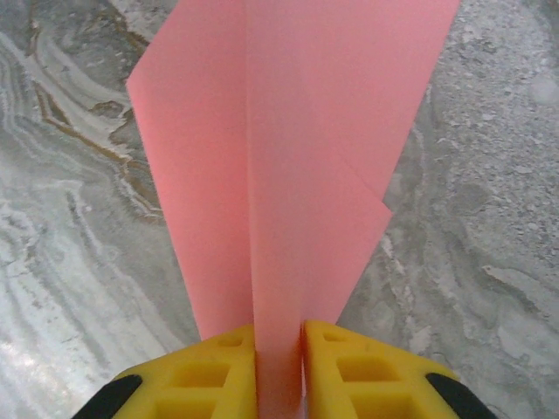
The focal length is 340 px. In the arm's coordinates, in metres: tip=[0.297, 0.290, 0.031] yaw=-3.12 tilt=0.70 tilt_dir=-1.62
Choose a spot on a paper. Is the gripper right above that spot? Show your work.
Paper: pixel (276, 106)
Where the gripper would land: (284, 338)
Error right in the picture ≈ -0.001 m
Error up in the picture ≈ 0.074 m
Picture right, in the arm's axes = (cos(yaw), sin(yaw)) = (cos(-3.12), sin(-3.12)) = (-1.000, -0.022)
Picture up, in the arm's axes = (-sin(yaw), cos(yaw)) = (0.022, -1.000)
Move = error right × picture right + error up × picture up = -0.001 × (-1.000, -0.022) + 0.074 × (0.022, -1.000) = (0.003, -0.074) m
Target = tip + move = (0.297, 0.290) + (0.003, -0.074) = (0.300, 0.216) m
Distance to move = √(0.003² + (-0.074)²) = 0.074 m
Lined up (within 0.02 m)? 0.074 ≥ 0.02, so no
